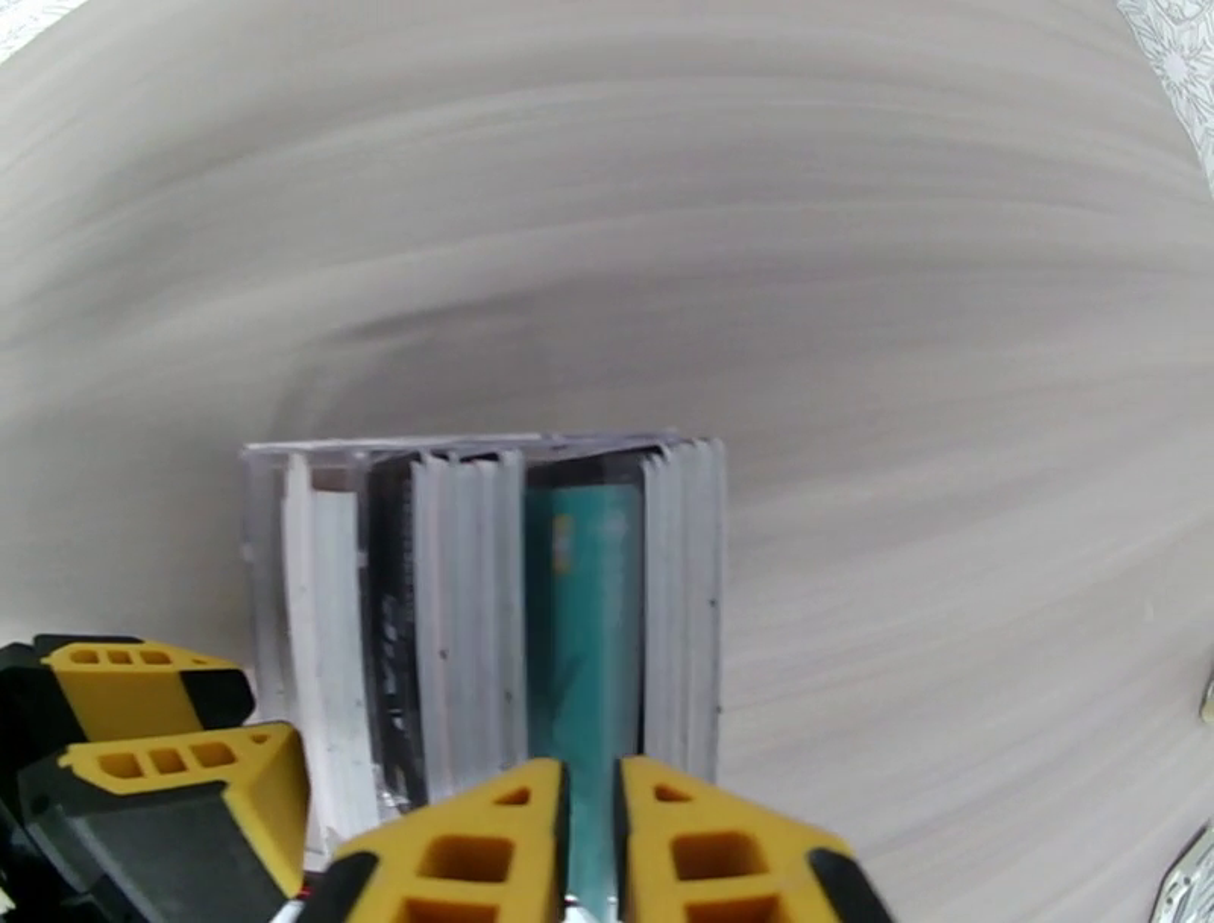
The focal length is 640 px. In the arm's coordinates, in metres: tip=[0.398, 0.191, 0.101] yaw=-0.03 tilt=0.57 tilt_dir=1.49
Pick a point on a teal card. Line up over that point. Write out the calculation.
Teal card: at (584, 607)
Where the gripper would land: (612, 759)
Offset right in the image ≈ -0.005 m
Offset up in the image ≈ 0.027 m
Image right, in the arm's axes = (cos(yaw), sin(yaw)) = (cos(-0.03), sin(-0.03)) = (1.000, -0.030)
Image up, in the arm's axes = (-sin(yaw), cos(yaw)) = (0.030, 1.000)
Move = offset right × image right + offset up × image up = -0.005 × (1.000, -0.030) + 0.027 × (0.030, 1.000) = (-0.004, 0.027) m
New position = tip + move = (0.398, 0.191) + (-0.004, 0.027) = (0.394, 0.218) m
Length of the move = √((-0.004)² + 0.027²) = 0.027 m
Lined up before moving (within 0.02 m)? 0.027 ≥ 0.02, so no
